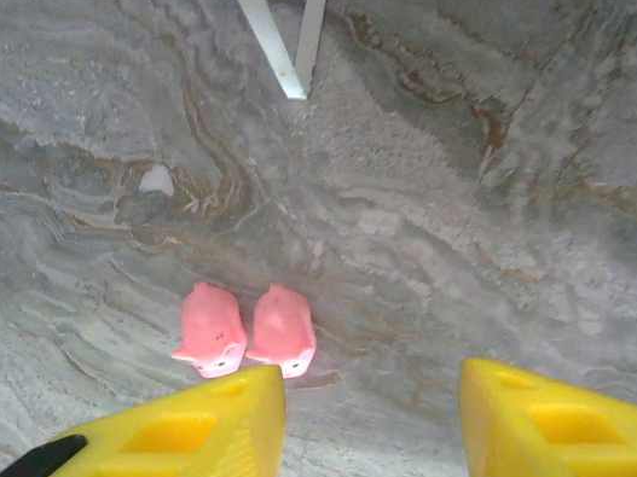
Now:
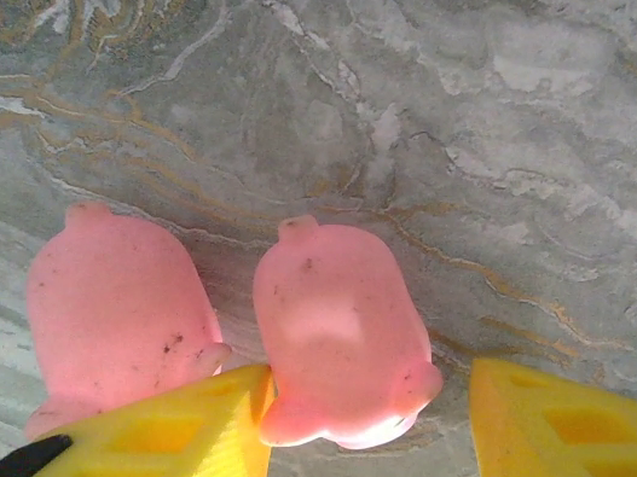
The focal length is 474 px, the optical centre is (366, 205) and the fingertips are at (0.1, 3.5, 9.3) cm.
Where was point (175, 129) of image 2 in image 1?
[236, 249]
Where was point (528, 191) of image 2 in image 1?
[373, 272]
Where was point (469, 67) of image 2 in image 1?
[349, 225]
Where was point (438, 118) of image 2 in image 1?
[338, 245]
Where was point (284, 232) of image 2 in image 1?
[271, 288]
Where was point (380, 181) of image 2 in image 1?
[315, 269]
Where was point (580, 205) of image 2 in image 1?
[393, 278]
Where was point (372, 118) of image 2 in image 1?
[313, 245]
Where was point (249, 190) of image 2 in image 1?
[264, 273]
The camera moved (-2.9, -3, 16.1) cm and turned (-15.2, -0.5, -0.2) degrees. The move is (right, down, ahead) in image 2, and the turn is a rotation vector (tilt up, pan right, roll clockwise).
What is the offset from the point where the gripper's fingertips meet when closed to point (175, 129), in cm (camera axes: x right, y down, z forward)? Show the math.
Match in image 1: (236, 249)
Lens distortion: small
Corrected for the turn = (236, 249) rotated by (15.2, 0.5, 0.2) degrees = (239, 122)
Disparity in x = 239 − 175 = 64 px
Pixels from centre = 239 − 366 = -127 px
Depth = (focal length × move right − pixels from centre × move ahead) / disparity = (474 × (-2.9) − (-127) × 16.1) / 64 = (-1374.6 − (-2044.7)) / 64 = 670.1 / 64 = 10.5 cm
Right of the camera = (x − centre x) × depth / focal length = (175 − 366) × 10.5 / 474 = -4.2 cm
Down from the camera = (y − centre y) × depth / focal length = (129 − 205) × 10.5 / 474 = -1.7 cm
Offset = (right, down, depth) − fingertips = (-4.2, -1.7, 10.5) − (0.1, 3.5, 9.3) = (-4.3, -5.2, 1.2) cm
Is that point where the fingertips would close? no
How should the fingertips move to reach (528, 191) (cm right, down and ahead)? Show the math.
Match in image 1: (373, 272)
Lens distortion: small
Corrected for the turn = (373, 272) rotated by (15.2, 0.5, 0.2) degrees = (377, 146)
Disparity in x = 377 − 528 = -151 px
Pixels from centre = 377 − 366 = 11 px
Depth = (focal length × move right − pixels from centre × move ahead) / disparity = (474 × (-2.9) − 11 × 16.1) / (-151) = (-1374.6 − 177.1) / (-151) = -1551.7 / (-151) = 10.3 cm
Right of the camera = (x − centre x) × depth / focal length = (528 − 366) × 10.3 / 474 = 3.5 cm
Down from the camera = (y − centre y) × depth / focal length = (191 − 205) × 10.3 / 474 = -0.3 cm
Offset = (right, down, depth) − fingertips = (3.5, -0.3, 10.3) − (0.1, 3.5, 9.3) = (3.4, -3.8, 1.0) cm
Is that point where the fingertips would close? no
